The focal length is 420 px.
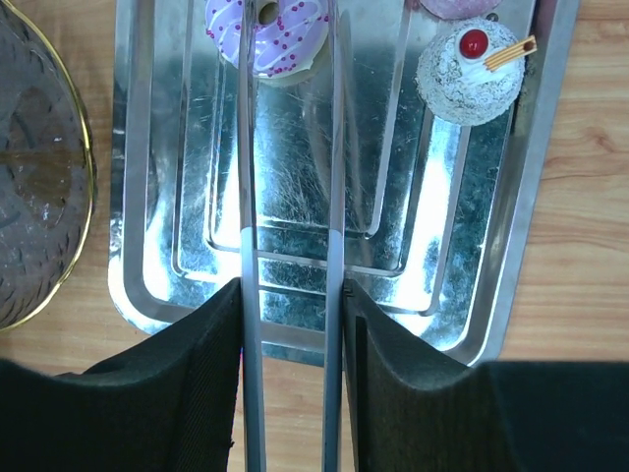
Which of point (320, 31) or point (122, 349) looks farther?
point (122, 349)

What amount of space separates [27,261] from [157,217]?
10.9cm

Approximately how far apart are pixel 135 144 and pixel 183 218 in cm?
5.7

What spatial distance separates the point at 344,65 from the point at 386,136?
4.8 centimetres

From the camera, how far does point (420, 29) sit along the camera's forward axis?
0.783 ft

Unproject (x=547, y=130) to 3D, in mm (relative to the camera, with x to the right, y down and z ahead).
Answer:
(129, -58, 232)

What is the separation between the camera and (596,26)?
226 millimetres

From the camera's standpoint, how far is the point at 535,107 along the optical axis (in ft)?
0.76

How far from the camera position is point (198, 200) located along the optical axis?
27.7 centimetres

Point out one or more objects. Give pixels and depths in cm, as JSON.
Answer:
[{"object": "cherry cupcake", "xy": [468, 59], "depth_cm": 20.6}, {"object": "steel tray", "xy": [489, 246], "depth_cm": 25.3}, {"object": "purple doughnut", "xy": [288, 34], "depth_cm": 23.1}]

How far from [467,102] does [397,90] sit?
0.04 metres

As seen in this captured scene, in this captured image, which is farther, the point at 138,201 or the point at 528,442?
the point at 138,201

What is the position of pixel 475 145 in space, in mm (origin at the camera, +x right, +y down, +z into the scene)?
(93, -53, 245)

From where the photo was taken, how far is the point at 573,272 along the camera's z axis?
9.89 inches

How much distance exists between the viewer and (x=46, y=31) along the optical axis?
0.897 ft

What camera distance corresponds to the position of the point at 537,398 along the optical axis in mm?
32

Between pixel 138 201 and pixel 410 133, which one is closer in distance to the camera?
pixel 410 133

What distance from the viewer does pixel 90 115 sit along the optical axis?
0.917ft
